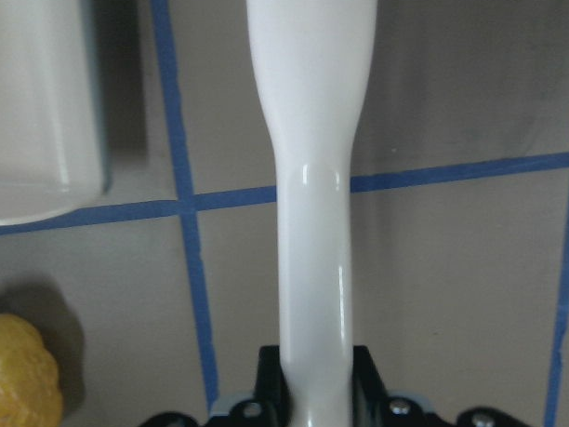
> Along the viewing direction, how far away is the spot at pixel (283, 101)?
0.129 m.
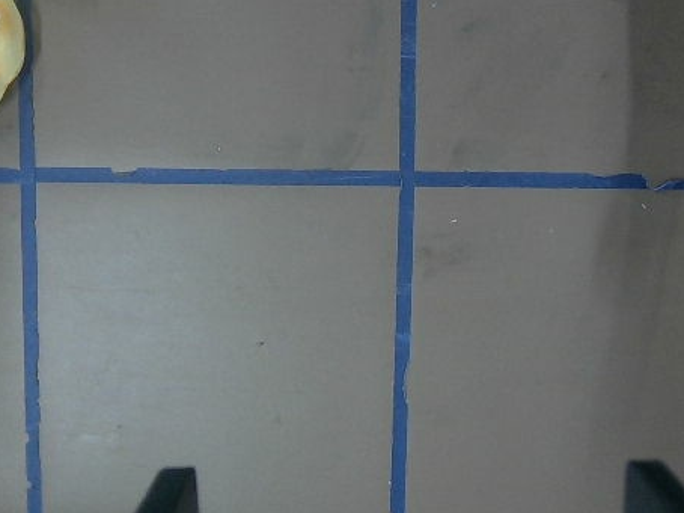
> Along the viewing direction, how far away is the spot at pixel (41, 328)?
0.469 m.
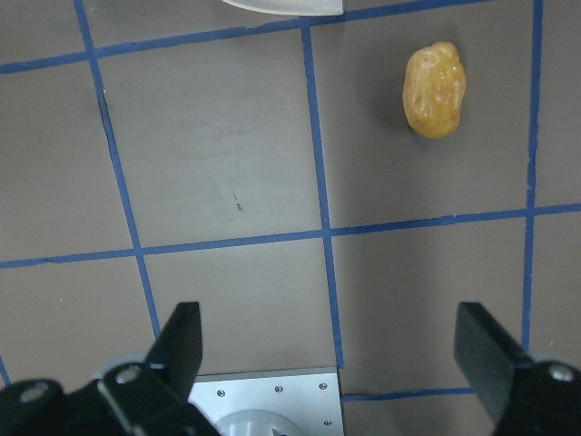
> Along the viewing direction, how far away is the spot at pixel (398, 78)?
0.462 m.
